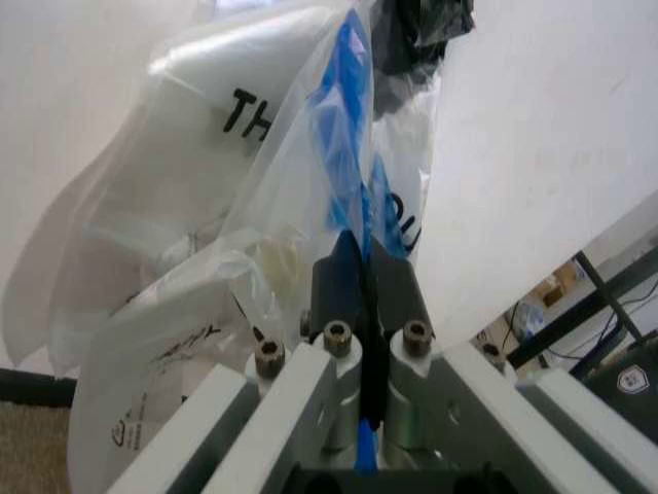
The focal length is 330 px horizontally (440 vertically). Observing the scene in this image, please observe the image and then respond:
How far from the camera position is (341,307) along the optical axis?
100 millimetres

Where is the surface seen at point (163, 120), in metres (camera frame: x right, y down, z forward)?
(-0.099, -0.057, 0.199)

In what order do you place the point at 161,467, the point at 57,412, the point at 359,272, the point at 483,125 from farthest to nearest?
the point at 57,412 > the point at 483,125 > the point at 359,272 > the point at 161,467

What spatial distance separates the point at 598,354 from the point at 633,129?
0.841 meters

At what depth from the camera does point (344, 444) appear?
9.1 centimetres

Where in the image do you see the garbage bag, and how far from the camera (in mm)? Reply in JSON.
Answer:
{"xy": [206, 206], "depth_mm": 276}

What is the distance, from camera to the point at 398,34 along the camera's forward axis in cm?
25.3

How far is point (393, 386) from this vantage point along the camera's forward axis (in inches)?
3.51

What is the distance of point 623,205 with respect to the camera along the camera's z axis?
527 mm

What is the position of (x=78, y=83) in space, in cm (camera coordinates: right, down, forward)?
(-18.4, -8.9, 24.2)

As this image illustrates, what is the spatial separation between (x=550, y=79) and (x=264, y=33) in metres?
0.313

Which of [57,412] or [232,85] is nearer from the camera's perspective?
[232,85]

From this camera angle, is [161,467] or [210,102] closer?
[161,467]

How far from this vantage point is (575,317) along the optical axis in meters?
1.111

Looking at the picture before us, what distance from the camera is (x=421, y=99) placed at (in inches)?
11.64

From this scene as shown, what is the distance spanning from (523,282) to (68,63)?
660 mm

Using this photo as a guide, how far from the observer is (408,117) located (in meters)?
0.303

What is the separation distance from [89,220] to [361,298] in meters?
0.216
